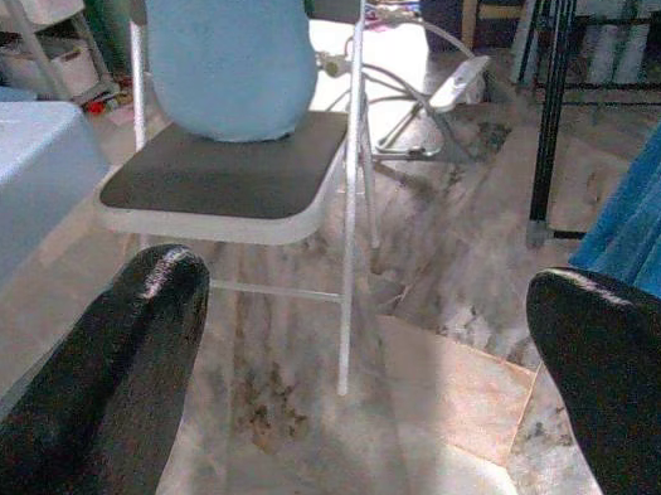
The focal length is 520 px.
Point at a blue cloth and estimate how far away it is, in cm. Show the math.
Position in the image: (232, 57)
Opposite edges: (149, 51), (307, 33)
Apparent size = √((307 - 149)² + (51 - 33)²) = 159 px
Physical size ≈ 27.7 cm
Depth = focal length · physical size / apparent size = 520 · 27.7 / 159 = 90.6 cm
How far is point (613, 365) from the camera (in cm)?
7.7
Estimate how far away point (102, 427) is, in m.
0.06
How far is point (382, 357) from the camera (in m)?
1.01
